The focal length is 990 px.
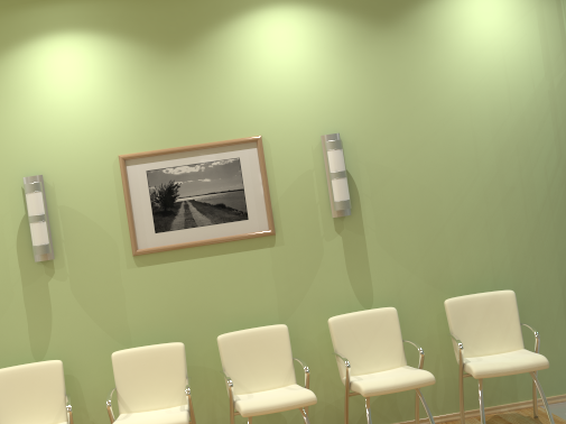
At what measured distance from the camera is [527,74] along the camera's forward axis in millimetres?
7166

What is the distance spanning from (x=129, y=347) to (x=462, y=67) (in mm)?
3051

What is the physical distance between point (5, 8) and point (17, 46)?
0.89ft

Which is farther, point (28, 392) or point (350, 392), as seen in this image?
point (350, 392)

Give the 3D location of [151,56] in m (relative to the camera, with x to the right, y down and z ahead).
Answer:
(-0.91, -1.07, 6.80)

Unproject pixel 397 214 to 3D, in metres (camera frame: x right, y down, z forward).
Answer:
(0.80, 0.02, 7.05)

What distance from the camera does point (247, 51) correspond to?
6889 millimetres

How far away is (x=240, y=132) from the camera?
6.89 metres

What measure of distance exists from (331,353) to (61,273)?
1.95m

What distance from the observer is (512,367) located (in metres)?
6.36

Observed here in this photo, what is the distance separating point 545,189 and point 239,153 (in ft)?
7.26

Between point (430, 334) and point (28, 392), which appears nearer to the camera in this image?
point (28, 392)

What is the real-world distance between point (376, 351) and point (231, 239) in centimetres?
125

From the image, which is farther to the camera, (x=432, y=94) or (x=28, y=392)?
(x=432, y=94)

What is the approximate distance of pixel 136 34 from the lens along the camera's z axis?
6785 mm

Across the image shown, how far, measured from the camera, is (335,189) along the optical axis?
22.5 feet

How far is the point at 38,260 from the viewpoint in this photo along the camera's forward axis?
21.9ft

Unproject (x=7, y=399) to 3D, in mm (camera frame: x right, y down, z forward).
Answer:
(-1810, 1231, 6489)

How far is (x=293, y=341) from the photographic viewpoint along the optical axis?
696 cm

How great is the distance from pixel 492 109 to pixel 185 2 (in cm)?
230

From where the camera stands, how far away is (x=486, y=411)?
715cm
